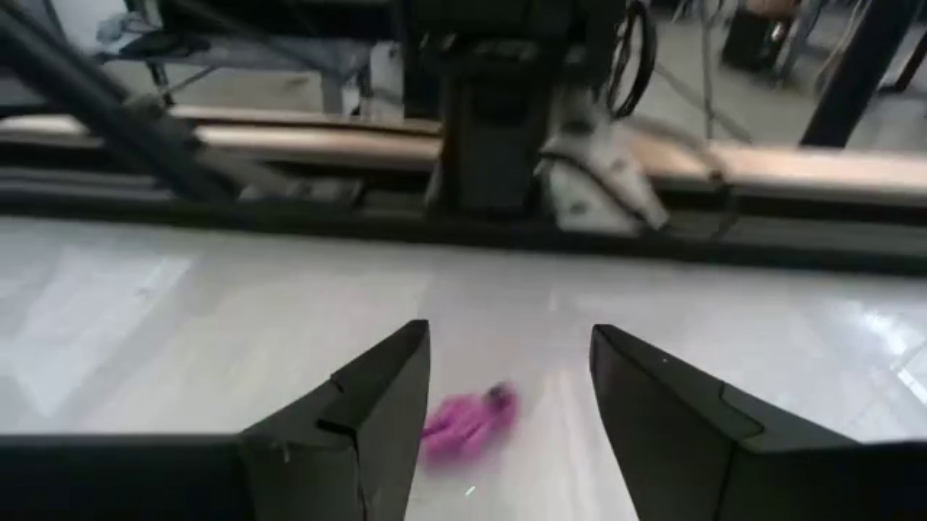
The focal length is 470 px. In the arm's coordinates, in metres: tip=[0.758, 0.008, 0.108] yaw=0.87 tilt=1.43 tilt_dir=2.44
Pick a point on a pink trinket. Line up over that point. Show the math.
Pink trinket: pixel (467, 421)
Going straight down, the gripper lands at: (497, 502)
Error right in the image ≈ -0.009 m
Error up in the image ≈ 0.026 m
Image right, in the arm's axes = (cos(yaw), sin(yaw)) = (cos(0.87), sin(0.87)) = (0.645, 0.764)
Image up, in the arm's axes = (-sin(yaw), cos(yaw)) = (-0.764, 0.645)
Move = error right · image right + error up · image up = -0.009 · (0.645, 0.764) + 0.026 · (-0.764, 0.645) = (-0.026, 0.010) m
New position = tip + move = (0.758, 0.008) + (-0.026, 0.010) = (0.732, 0.018) m
Length of the move = √((-0.026)² + 0.010²) = 0.028 m
Already lined up (within 0.02 m)? 0.028 ≥ 0.02, so no
